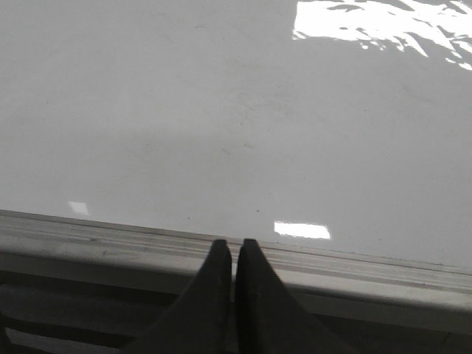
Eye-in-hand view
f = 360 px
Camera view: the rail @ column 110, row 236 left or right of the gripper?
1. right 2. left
2
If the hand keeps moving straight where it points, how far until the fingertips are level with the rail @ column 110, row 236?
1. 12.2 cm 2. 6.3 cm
2
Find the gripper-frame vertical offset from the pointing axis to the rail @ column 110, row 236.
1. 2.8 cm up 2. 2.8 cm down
2
